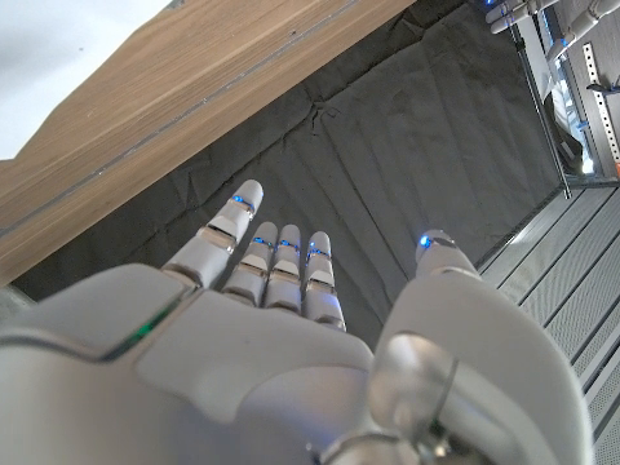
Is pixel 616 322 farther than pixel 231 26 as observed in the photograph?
Yes

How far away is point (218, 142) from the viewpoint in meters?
0.75

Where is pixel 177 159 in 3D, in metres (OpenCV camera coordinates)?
(-0.256, -0.132, 0.596)

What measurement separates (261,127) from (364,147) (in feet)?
1.03

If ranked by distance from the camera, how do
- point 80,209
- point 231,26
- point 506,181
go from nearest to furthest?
point 231,26
point 80,209
point 506,181

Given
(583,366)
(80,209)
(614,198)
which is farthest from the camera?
(614,198)

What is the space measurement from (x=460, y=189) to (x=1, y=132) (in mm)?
1089

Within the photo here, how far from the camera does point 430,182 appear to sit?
0.96 metres

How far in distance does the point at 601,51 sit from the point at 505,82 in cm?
130.2

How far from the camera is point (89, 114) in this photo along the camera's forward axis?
0.27m

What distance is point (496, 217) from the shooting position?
1.05m

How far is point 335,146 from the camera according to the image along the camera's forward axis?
84.6cm

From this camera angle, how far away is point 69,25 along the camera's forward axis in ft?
0.58

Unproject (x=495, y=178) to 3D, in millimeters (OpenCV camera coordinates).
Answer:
(706, -188, 1024)

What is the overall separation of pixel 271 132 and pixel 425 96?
0.51 metres

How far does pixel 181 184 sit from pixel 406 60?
72.6 centimetres

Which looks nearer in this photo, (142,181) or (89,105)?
(89,105)

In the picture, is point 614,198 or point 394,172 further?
point 614,198

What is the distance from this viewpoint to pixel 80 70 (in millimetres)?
214

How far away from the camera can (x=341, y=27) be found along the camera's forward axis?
1.736 feet

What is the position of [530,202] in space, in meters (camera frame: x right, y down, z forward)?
(0.894, -0.114, 1.078)

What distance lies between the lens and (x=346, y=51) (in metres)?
0.81

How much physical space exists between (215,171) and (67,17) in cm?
59.3
